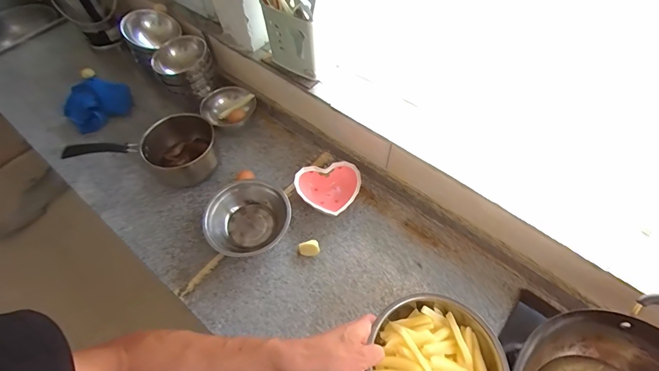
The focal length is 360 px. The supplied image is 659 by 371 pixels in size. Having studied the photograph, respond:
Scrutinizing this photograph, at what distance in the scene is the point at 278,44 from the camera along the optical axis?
0.807 meters

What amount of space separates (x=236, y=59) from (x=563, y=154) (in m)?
0.773

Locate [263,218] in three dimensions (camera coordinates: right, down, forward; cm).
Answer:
(-15.4, 7.7, 83.3)

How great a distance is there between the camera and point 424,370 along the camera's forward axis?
1.540 ft

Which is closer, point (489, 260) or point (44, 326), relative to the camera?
point (44, 326)

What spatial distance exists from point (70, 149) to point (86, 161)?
5.13 inches

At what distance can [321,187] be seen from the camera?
2.739 ft

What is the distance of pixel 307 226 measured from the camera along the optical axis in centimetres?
80.0

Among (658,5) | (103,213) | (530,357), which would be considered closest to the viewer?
(658,5)

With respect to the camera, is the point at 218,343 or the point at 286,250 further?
the point at 286,250

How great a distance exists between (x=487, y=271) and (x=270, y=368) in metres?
0.501

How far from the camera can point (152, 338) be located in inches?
15.95

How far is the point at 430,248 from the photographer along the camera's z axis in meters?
0.766

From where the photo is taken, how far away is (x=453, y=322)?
1.673 ft

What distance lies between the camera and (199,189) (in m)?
0.861

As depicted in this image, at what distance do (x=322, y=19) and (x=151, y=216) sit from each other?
0.584 meters

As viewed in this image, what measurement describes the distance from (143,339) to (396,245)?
20.26 inches

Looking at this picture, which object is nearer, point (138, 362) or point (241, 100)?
point (138, 362)

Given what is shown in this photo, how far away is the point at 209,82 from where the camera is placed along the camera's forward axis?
93.1 centimetres

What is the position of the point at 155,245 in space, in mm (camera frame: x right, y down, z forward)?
(-391, 135, 798)

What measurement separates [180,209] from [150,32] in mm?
496

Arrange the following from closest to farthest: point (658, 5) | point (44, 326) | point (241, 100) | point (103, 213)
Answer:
point (44, 326) < point (658, 5) < point (103, 213) < point (241, 100)

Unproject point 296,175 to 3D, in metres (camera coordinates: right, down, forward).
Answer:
(-0.075, -0.022, 0.808)
